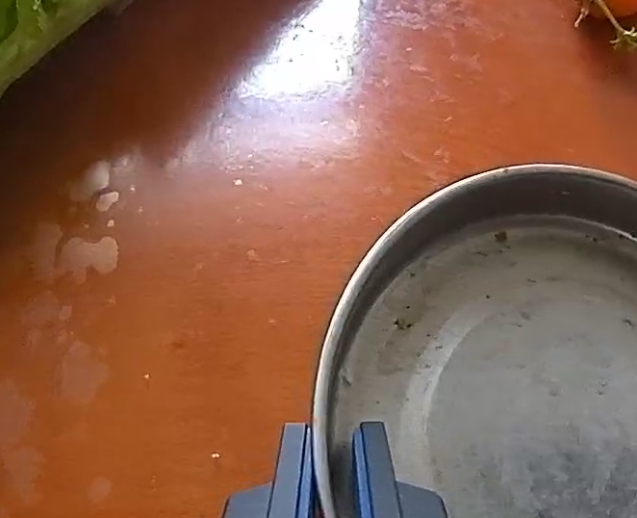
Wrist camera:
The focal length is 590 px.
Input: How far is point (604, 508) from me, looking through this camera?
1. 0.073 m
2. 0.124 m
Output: 2. 0.124 m
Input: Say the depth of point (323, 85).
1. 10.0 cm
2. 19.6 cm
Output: 2. 19.6 cm
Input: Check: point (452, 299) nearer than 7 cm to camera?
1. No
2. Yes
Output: 1. No
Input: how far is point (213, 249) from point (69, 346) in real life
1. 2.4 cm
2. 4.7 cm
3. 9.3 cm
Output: 2. 4.7 cm
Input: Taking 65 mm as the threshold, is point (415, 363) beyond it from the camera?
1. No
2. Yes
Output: 2. Yes
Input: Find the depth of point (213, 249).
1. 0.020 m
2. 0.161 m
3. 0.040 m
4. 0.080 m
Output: 2. 0.161 m
